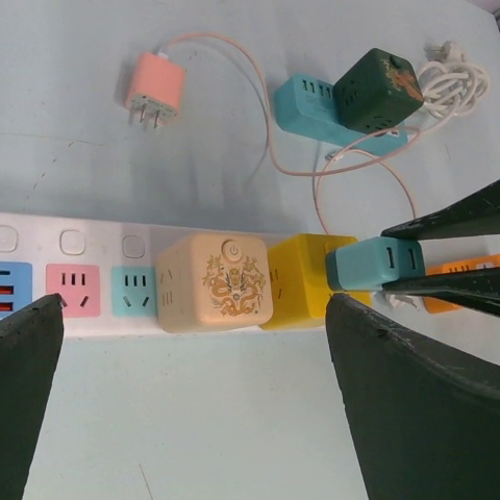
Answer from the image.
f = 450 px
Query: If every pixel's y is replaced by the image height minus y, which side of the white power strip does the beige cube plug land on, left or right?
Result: Right.
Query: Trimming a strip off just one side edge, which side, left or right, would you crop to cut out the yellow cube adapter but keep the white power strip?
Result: Right.
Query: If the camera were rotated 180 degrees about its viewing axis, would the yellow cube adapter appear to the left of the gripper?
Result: Yes.
